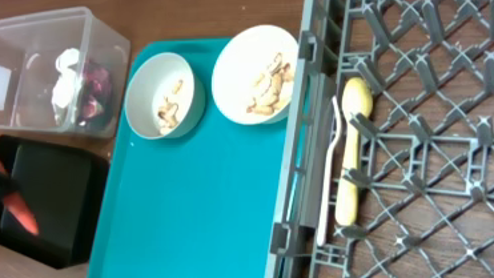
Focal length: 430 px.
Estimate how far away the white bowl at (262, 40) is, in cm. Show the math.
Physical size ≈ 11.9 cm
Edge pixels: (245, 124), (261, 25)
Size in pixels = sqrt((261 - 245)^2 + (124 - 25)^2) = 100 px
Distance from the camera = focal length * physical size / size in pixels = 430 * 11.9 / 100 = 51.2 cm
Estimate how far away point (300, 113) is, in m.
0.415
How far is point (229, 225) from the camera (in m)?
0.540
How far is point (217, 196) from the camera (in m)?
0.556
